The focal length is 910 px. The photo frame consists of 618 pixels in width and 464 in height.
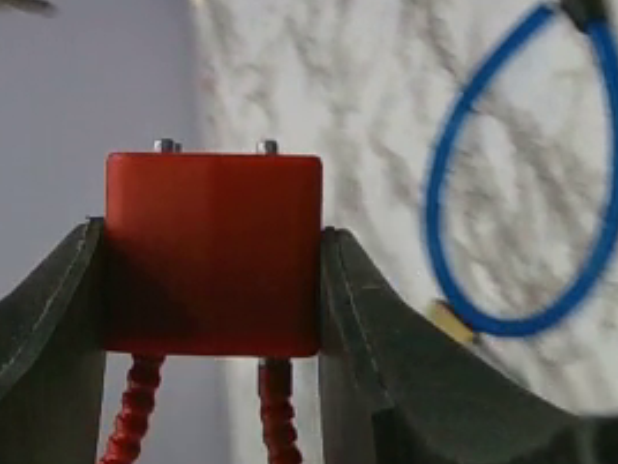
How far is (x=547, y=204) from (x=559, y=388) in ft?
0.37

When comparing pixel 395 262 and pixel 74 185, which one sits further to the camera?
pixel 74 185

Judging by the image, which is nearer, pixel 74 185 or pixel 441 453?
pixel 441 453

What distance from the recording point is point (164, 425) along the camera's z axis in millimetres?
891

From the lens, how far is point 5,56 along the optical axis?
95.2cm

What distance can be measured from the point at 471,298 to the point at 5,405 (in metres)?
0.58

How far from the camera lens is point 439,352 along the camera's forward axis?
9.6cm

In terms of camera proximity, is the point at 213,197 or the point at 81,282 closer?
the point at 81,282

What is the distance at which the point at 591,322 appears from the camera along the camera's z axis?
0.55m

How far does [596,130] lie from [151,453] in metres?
0.53

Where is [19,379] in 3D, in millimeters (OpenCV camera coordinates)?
(-27, 14, 85)

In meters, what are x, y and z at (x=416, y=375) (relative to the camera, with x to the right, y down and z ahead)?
(0.010, 0.014, 0.089)

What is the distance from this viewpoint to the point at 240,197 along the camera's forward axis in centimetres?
13.9

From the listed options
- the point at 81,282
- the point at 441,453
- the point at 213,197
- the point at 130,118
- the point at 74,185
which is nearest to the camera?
the point at 441,453

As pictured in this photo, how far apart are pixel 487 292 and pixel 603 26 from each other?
191 mm

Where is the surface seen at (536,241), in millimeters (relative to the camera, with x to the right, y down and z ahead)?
(146, 5, 595)

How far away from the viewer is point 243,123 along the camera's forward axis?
0.97 m

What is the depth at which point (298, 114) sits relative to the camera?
0.87 meters

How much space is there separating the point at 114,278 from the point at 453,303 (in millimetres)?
524

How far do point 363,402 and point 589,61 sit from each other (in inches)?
20.76

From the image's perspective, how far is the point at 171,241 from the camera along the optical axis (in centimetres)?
13.8

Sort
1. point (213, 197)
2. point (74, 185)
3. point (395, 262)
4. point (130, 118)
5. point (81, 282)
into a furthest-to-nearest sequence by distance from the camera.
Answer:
point (130, 118) → point (74, 185) → point (395, 262) → point (213, 197) → point (81, 282)

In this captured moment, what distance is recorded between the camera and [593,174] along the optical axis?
1.832ft
